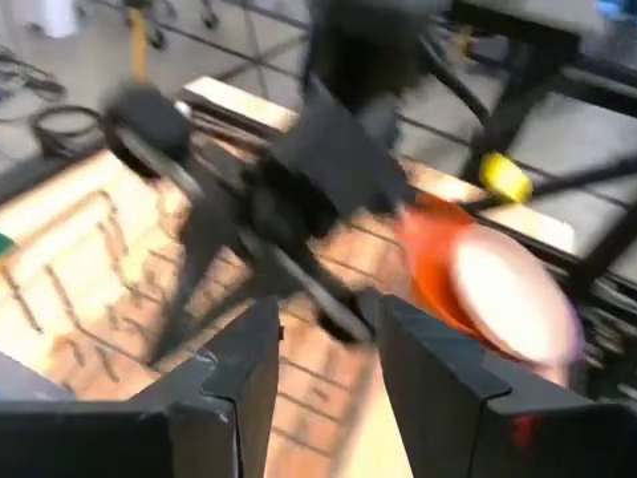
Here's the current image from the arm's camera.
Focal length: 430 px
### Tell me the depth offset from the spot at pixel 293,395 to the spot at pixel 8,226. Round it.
8 centimeters behind.

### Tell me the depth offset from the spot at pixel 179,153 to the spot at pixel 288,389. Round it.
25 centimeters behind.

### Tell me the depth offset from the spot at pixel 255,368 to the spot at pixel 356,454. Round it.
35 centimeters behind.

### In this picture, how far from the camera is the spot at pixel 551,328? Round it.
It's about 56 centimeters away.

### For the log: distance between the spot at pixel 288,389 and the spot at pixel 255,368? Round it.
40 centimeters or so.

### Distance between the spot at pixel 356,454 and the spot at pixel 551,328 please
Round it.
Around 31 centimeters, point to point.

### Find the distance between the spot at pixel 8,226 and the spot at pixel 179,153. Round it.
The distance is about 47 centimeters.

